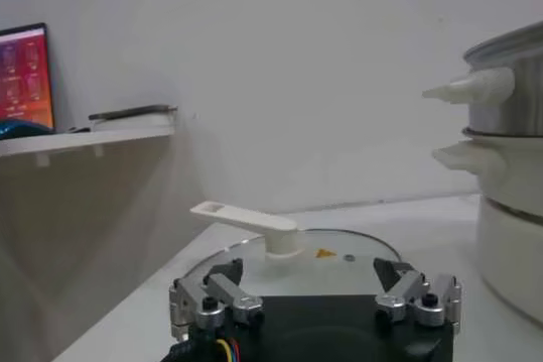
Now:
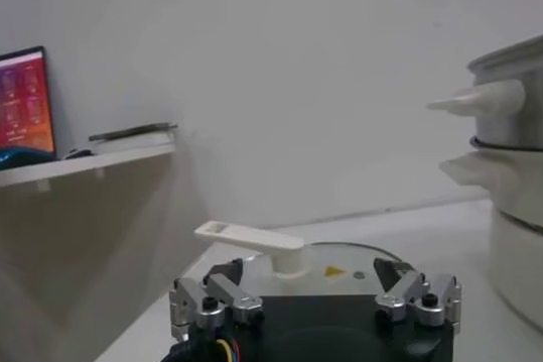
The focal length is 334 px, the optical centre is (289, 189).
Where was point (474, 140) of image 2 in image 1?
[467, 129]
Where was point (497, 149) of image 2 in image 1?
[487, 136]
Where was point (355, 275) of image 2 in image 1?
[345, 258]
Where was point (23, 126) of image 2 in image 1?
[23, 102]
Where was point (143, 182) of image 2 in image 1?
[141, 163]
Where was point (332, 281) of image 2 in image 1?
[324, 263]
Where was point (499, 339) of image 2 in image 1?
[480, 321]
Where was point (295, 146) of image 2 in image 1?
[294, 133]
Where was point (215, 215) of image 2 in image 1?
[211, 196]
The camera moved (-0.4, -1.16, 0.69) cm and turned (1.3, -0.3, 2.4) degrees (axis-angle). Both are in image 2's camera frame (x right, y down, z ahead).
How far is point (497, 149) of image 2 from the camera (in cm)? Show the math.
Same point in image 1: (487, 136)
Lens distortion: small
Without the rotation = (487, 136) rotated by (-1.3, 0.3, -2.4) degrees = (486, 135)
Disparity in y = 135 - 149 = -14 px
Pixels from centre = 135 - 189 = -54 px
Depth = (focal length * move down - pixels from centre * move ahead) / disparity = (334 * (-1.16) - (-54) * 0.69) / (-14) = (-387.44 - (-37.26)) / (-14) = -350.18 / (-14) = 25.0 cm
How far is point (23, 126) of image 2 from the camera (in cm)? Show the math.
Same point in image 1: (23, 102)
Lens distortion: small
Without the rotation = (23, 102) rotated by (-1.3, 0.3, -2.4) degrees = (24, 121)
Disparity in y = 121 - 126 = -5 px, too small to triangulate
Depth by eye ≈ 69.8 cm
